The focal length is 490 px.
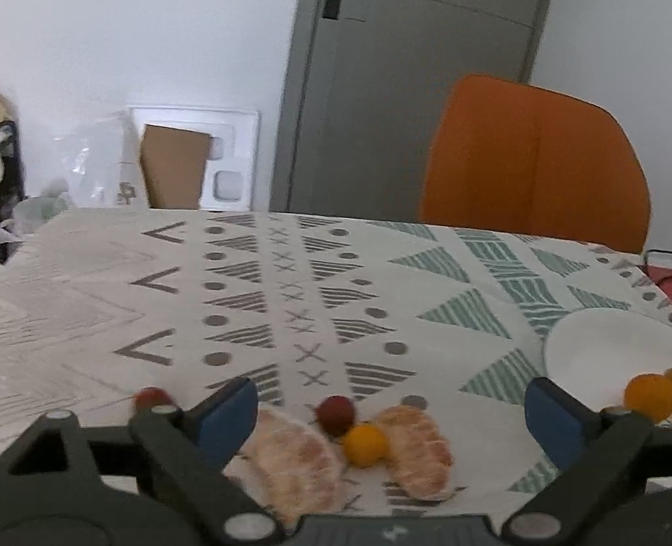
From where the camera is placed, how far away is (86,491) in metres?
0.064

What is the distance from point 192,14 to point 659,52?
4.652 feet

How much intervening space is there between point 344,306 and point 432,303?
0.079 metres

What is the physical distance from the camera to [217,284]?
0.395m

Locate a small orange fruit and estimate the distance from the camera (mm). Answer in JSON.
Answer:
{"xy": [366, 444], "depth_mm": 259}

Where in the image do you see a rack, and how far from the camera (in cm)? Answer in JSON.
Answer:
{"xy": [16, 162], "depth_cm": 151.5}

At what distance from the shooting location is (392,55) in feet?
5.086

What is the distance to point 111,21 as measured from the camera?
53.42 inches

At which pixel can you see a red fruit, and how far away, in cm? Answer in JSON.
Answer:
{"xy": [335, 415], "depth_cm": 27.7}

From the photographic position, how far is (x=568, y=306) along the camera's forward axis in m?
0.441

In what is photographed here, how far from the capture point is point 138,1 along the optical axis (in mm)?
1338

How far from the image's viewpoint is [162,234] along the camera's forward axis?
0.453 meters

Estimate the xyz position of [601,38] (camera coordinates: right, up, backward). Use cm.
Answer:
(79.8, 73.3, -121.3)

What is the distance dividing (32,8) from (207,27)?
0.670 m

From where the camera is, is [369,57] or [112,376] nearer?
[112,376]

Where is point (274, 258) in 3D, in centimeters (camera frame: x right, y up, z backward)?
(-5.6, 1.3, -44.3)

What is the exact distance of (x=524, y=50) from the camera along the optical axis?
62.24 inches

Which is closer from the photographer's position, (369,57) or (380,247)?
(380,247)

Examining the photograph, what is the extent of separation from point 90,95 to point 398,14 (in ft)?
3.615

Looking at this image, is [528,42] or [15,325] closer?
[15,325]
